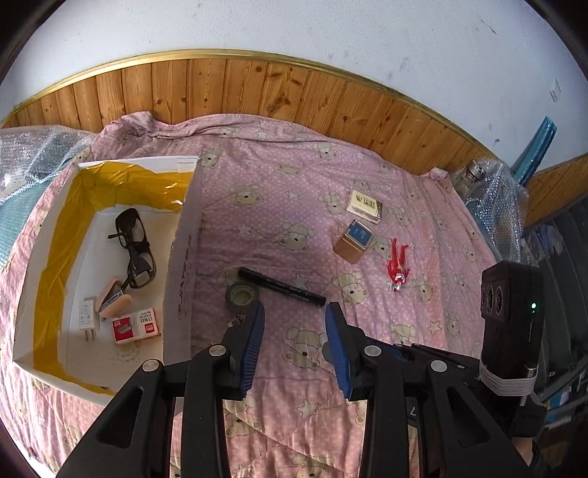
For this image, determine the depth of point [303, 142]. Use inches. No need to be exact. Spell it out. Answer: Twenty inches.
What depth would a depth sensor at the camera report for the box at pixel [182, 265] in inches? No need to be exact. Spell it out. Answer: Nine inches.
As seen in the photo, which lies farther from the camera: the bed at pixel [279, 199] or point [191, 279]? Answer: The bed at pixel [279, 199].
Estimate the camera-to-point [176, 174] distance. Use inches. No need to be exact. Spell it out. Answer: Eleven inches.
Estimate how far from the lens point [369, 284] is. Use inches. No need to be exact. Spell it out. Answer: Fifteen inches.
